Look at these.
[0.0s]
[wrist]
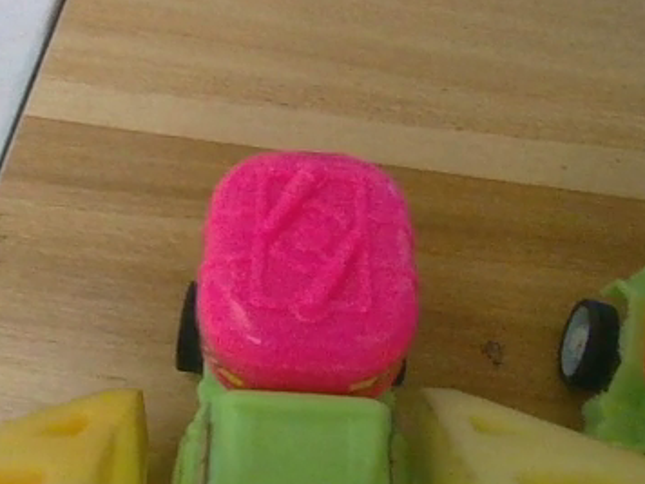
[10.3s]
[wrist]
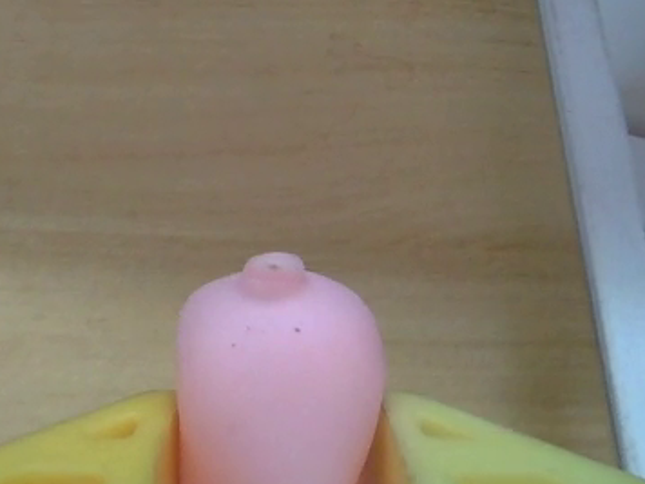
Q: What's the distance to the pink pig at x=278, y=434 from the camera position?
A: 0.079 m
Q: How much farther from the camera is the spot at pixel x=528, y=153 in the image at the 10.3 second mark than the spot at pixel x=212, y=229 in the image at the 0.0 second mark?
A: 0.083 m
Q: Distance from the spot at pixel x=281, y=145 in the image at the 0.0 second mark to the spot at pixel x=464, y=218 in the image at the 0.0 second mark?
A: 0.034 m
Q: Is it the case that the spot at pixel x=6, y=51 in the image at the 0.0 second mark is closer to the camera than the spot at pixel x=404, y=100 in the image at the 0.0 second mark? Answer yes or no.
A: No
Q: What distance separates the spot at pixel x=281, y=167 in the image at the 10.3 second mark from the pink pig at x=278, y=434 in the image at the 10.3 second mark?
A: 0.090 m
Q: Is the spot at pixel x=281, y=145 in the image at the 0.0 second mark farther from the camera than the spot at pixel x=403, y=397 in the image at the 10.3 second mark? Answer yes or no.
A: Yes
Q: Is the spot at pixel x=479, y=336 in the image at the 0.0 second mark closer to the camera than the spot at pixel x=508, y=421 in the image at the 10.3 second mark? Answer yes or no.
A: Yes
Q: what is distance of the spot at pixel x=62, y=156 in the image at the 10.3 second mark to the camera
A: 0.157 m
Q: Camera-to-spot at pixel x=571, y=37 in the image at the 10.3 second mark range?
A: 0.150 m
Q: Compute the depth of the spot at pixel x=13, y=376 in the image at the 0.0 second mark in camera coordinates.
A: 0.104 m
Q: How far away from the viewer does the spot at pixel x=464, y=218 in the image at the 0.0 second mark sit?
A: 0.122 m
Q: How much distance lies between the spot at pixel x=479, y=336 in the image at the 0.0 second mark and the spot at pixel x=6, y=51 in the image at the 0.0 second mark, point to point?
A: 0.287 m
